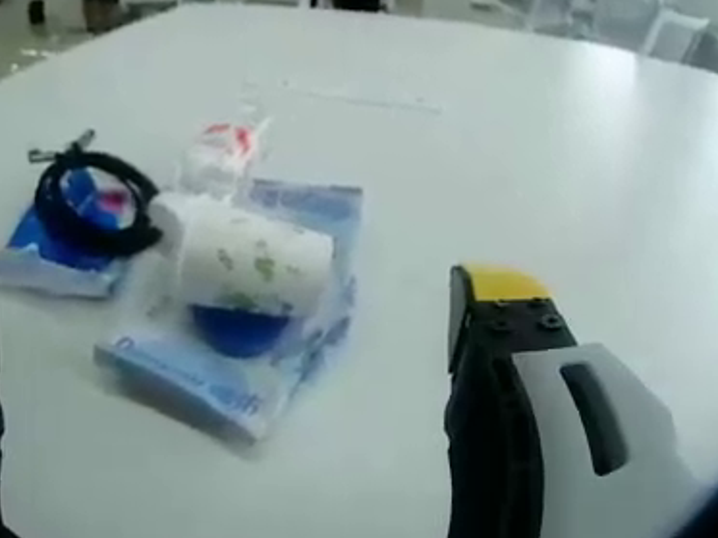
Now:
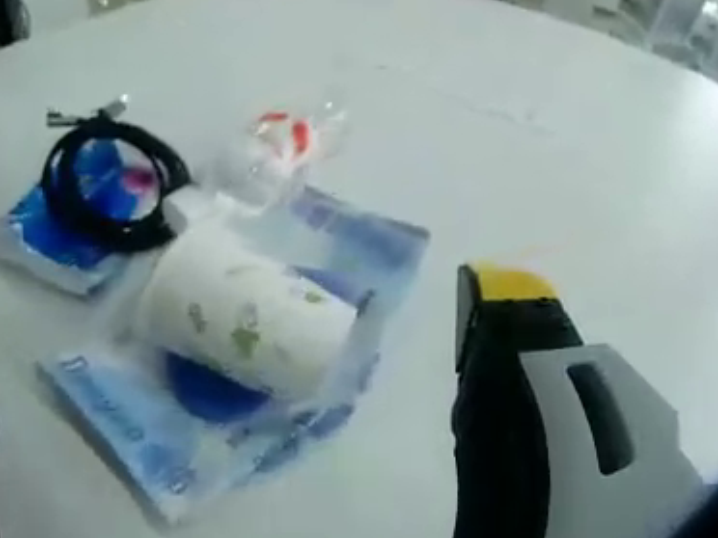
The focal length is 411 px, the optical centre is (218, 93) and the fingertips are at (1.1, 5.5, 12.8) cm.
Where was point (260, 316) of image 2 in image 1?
[270, 247]
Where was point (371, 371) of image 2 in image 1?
[353, 290]
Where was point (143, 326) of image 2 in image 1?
[179, 286]
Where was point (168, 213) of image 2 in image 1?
[155, 214]
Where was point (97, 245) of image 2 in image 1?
[100, 254]
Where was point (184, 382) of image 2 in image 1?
[217, 329]
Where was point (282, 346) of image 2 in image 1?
[292, 265]
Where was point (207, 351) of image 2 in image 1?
[237, 288]
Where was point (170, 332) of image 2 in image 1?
[206, 279]
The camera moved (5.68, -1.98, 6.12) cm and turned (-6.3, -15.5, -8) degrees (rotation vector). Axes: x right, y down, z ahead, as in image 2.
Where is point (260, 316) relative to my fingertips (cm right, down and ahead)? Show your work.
In image 1: (270, 247)
Lens distortion: large, but it mostly cancels out here
Without the rotation = (270, 247) rotated by (6.3, 15.5, 8) degrees = (365, 219)
Disparity in x = 365 - 260 = 105 px
Pixels from centre = 365 - 218 = 147 px
Depth = (focal length × move right - pixels from centre × move ahead) / disparity = (411 × 5.68 - 147 × 6.12) / 105 = (2334.48 - 899.64) / 105 = 1434.84 / 105 = 13.7 cm
Right of the camera ≈ 1.6 cm
Down from the camera ≈ 8.4 cm
From the fingertips = (right, down, depth) - fingertips = (1.6, 8.4, 13.7) - (1.1, 5.5, 12.8) = (0.5, 2.9, 0.9) cm
Would closing now pinch that exact spot? no
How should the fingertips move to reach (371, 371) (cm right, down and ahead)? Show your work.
In image 1: (353, 290)
Lens distortion: too large to triangulate
Depth ≈ 16.0 cm
Right of the camera ≈ 7.6 cm
Down from the camera ≈ 13.9 cm
From the fingertips = (right, down, depth) - fingertips = (7.6, 13.9, 16.0) - (1.1, 5.5, 12.8) = (6.5, 8.4, 3.2) cm
Would closing now pinch that exact spot? no
